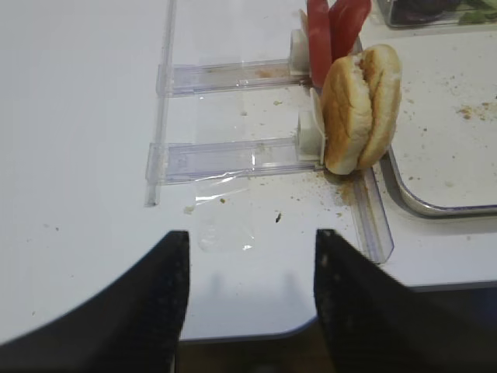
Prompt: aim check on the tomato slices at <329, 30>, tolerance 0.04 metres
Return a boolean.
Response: False

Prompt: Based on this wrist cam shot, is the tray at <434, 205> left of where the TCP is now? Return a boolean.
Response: False

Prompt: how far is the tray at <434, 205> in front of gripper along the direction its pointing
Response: Approximately 0.159 metres.

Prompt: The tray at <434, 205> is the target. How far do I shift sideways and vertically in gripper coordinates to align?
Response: Right: 0.142 metres, down: 0.063 metres.

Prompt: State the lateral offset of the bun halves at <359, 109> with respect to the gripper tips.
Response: Right: 0.073 metres.

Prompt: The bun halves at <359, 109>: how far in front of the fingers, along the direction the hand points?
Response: Approximately 0.143 metres.

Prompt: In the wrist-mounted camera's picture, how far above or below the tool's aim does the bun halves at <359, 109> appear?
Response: Up: 0.015 metres.

